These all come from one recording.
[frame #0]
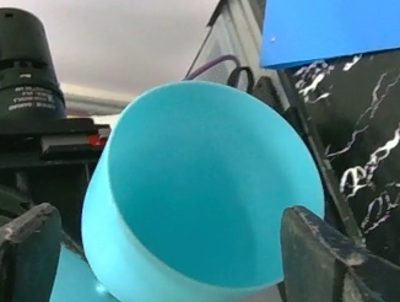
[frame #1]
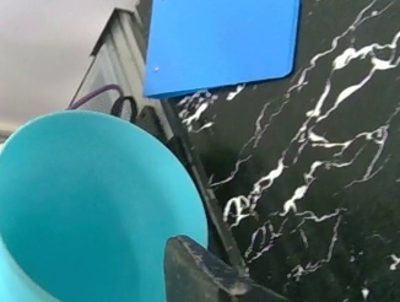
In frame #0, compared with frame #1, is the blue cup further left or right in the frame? Right.
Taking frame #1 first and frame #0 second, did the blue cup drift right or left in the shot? Right.
